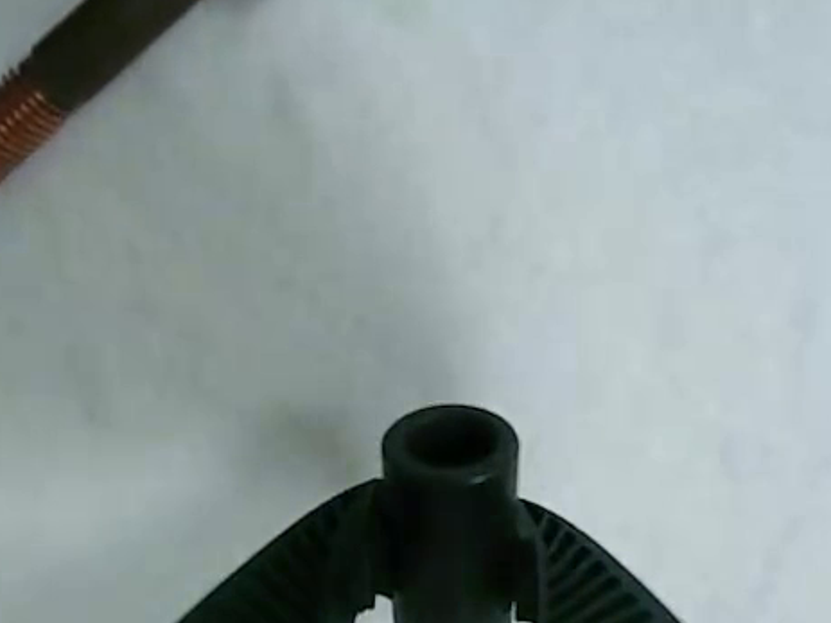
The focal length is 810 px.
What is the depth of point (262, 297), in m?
0.142
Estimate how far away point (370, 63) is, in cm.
13.5
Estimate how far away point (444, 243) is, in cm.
14.3
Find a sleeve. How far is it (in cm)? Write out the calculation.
Position in the image: (449, 539)
Endpoints: (387, 542), (533, 531)
Size in the image = √((533 - 387)² + (542 - 531)²) = 146 px
Real size ≈ 2.2 cm
Distance from the camera = focal length × real size / size in the image = 810 × 2.2 / 146 = 12.2 cm
